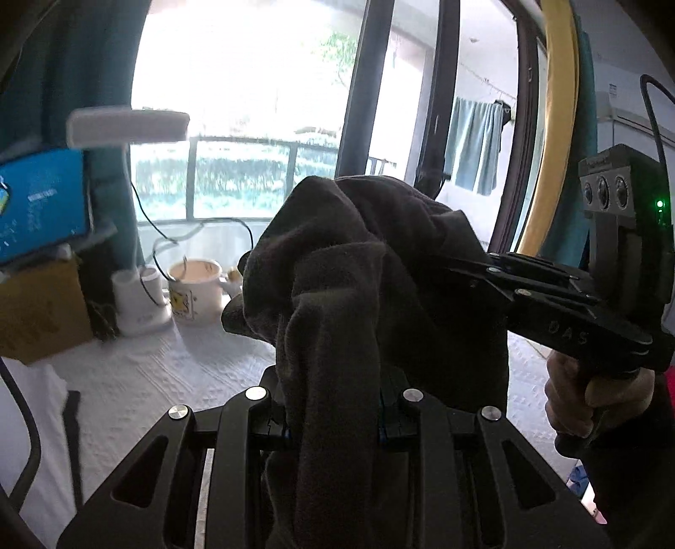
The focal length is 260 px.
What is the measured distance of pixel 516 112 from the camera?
80.4 centimetres

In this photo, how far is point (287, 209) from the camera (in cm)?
11.3

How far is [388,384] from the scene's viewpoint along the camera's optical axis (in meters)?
0.088

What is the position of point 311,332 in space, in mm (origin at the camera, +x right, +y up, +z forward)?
(-7, -17, 82)

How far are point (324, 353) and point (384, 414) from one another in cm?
2.8

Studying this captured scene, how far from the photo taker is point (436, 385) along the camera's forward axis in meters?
0.116

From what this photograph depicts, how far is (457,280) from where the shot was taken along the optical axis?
5.31 inches

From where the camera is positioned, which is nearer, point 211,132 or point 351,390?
point 351,390

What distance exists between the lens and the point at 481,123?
1.359m

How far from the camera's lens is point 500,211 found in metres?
0.990

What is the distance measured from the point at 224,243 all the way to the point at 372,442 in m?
0.605

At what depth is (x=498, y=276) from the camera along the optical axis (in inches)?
4.98

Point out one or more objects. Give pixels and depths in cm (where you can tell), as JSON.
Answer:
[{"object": "mug", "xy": [195, 291], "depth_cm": 34.9}, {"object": "cardboard box", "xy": [38, 317]}, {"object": "dark brown garment", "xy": [359, 270], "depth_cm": 9.5}, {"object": "white desk lamp", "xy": [126, 126]}, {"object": "table", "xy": [160, 372], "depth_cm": 26.9}, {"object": "blue screen", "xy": [38, 207]}]

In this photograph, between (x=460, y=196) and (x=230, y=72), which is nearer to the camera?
(x=230, y=72)

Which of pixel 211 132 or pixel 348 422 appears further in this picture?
pixel 211 132

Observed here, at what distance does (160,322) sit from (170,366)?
9.1cm

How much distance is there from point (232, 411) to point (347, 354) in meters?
0.041

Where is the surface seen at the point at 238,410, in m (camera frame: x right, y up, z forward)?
(-0.030, -0.041, 0.069)
